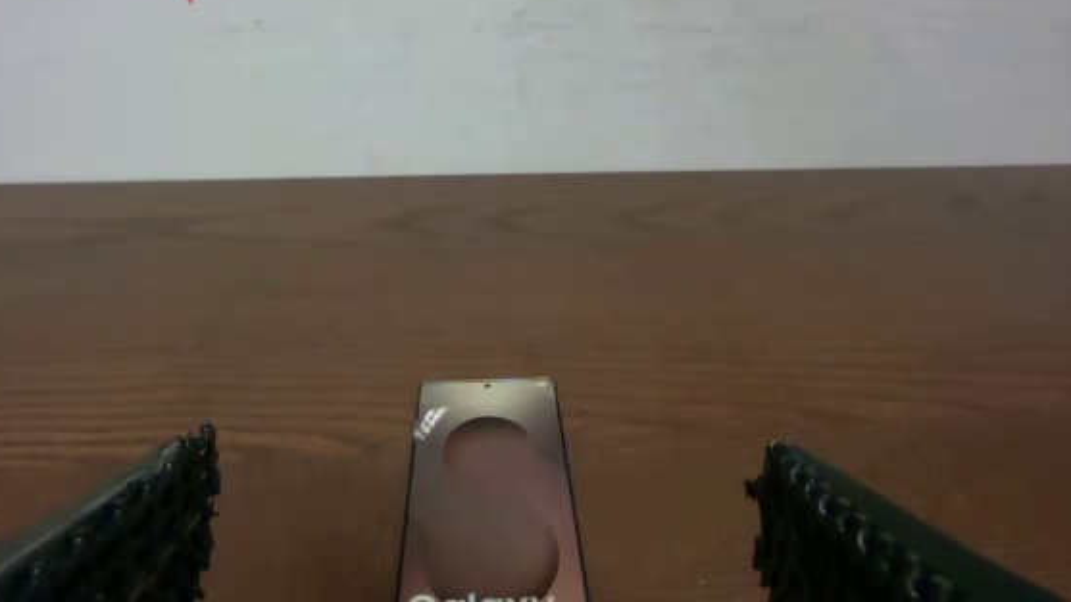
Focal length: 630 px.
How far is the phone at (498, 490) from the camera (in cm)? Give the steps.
True size ~ 7.5 cm
Endpoints: (408, 490), (572, 490)
Size in the image = 572 - 408 = 164 px
Depth = focal length * true size / size in the image = 630 * 7.5 / 164 = 28.8 cm
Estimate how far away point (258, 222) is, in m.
0.532
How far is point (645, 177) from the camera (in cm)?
63.2
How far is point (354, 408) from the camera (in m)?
0.344
